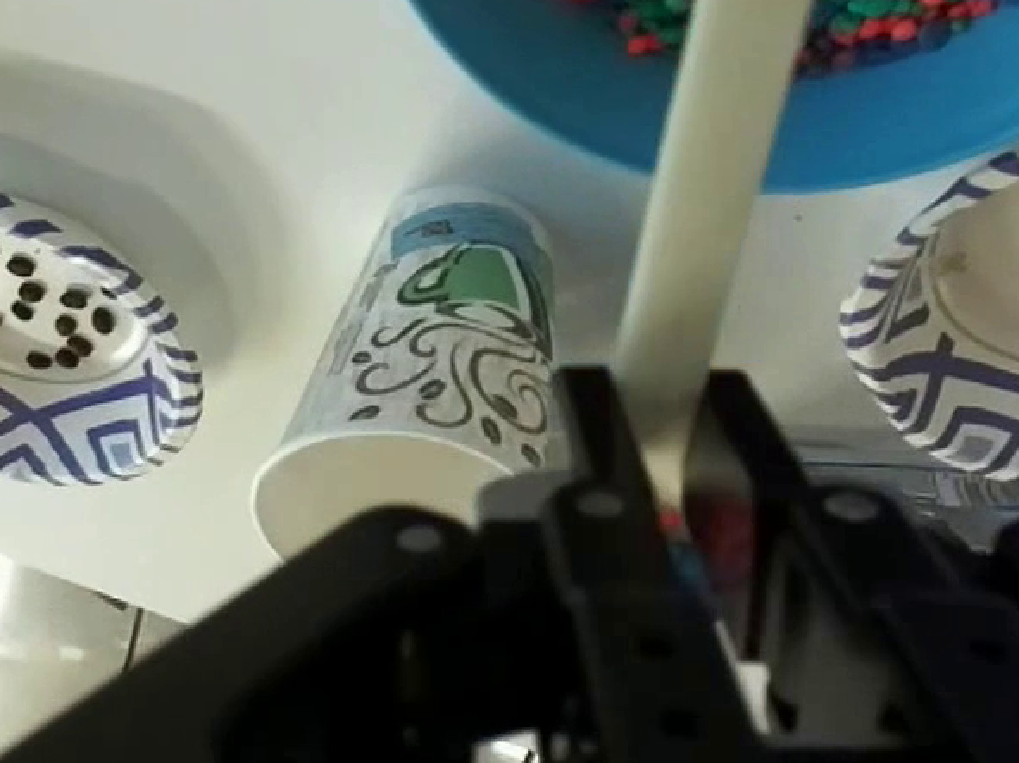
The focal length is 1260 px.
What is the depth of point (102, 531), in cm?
58.8
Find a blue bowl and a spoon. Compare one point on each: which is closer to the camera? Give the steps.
Blue bowl: pixel (580, 105), depth: about 30.1 cm
Spoon: pixel (733, 78), depth: about 14.2 cm
Depths: 14.2 < 30.1
Answer: spoon
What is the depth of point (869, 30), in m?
0.292
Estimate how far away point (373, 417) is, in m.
0.319
